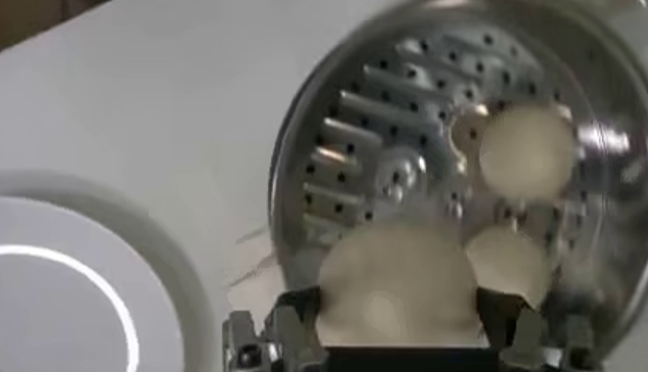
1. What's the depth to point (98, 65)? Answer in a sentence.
From the lens, point (98, 65) is about 48.9 cm away.
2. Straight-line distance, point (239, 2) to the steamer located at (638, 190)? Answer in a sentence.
Measured in 3D, the distance from point (239, 2) to the steamer located at (638, 190) is 39.5 cm.
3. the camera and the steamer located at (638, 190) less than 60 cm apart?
yes
